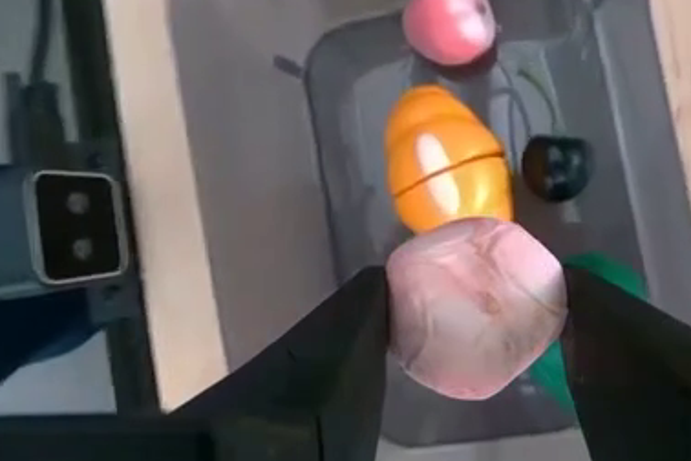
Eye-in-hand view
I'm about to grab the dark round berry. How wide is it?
2.4 cm.
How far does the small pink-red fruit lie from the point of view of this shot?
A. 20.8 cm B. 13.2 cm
A.
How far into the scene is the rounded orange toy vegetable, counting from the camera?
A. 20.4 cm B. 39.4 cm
A.
